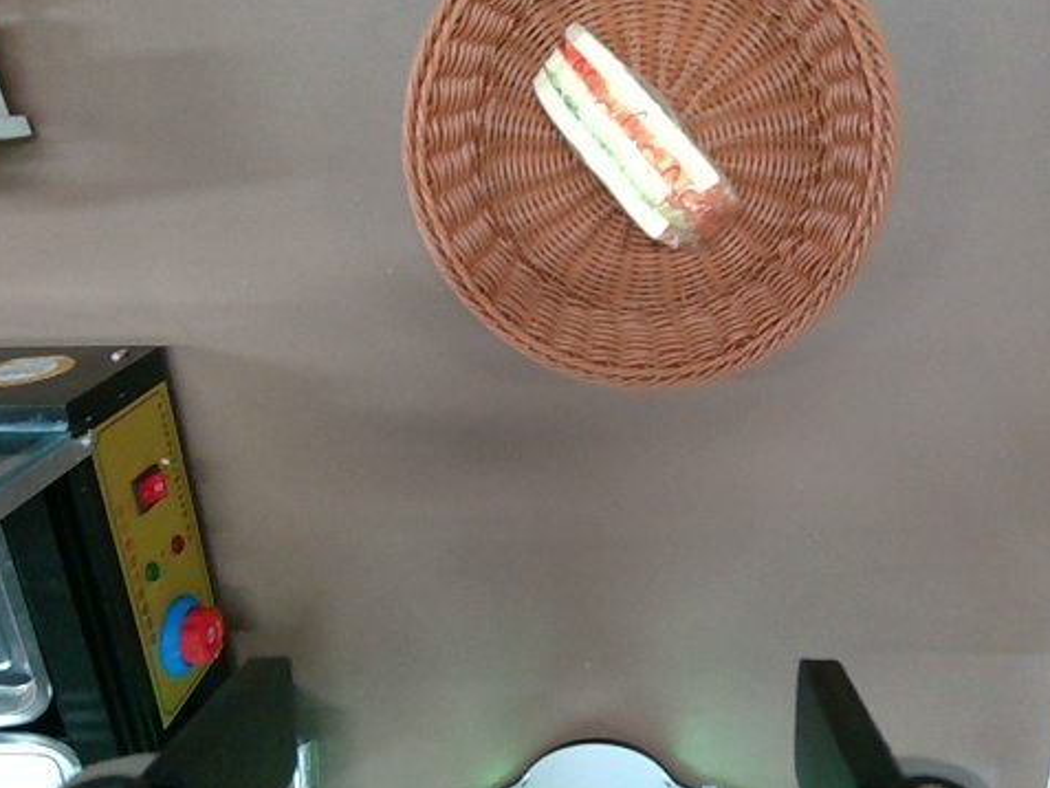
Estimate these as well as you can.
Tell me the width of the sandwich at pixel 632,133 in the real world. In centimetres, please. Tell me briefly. The width of the sandwich at pixel 632,133 is 5.4 centimetres.
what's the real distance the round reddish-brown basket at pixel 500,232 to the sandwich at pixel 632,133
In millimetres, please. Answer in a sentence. As the crow flies, the round reddish-brown basket at pixel 500,232 to the sandwich at pixel 632,133 is 139 millimetres.
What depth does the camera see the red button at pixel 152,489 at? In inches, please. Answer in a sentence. The distance between the lens and the red button at pixel 152,489 is 23.1 inches.
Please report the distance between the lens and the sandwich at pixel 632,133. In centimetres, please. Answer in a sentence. In this image, the depth of the sandwich at pixel 632,133 is roughly 46.4 centimetres.
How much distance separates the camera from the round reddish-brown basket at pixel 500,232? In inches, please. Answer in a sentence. The round reddish-brown basket at pixel 500,232 sits 22.4 inches from the camera.
